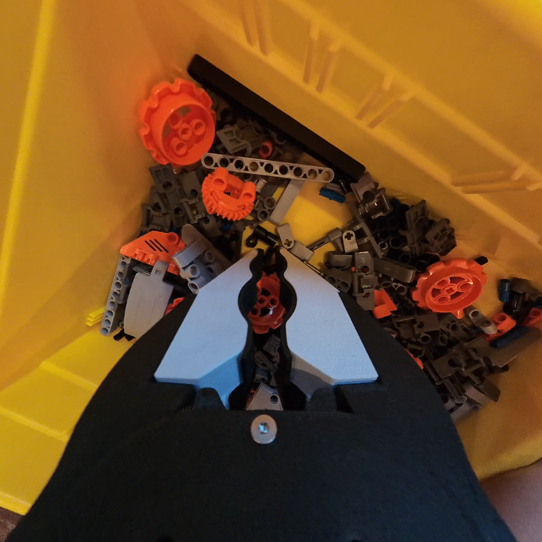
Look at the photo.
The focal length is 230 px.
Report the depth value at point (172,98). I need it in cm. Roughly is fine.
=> 10
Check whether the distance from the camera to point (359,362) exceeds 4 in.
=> No.
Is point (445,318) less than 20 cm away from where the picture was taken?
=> Yes.
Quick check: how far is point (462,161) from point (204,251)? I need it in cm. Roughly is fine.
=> 12
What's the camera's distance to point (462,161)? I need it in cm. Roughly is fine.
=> 8
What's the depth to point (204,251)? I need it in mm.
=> 137
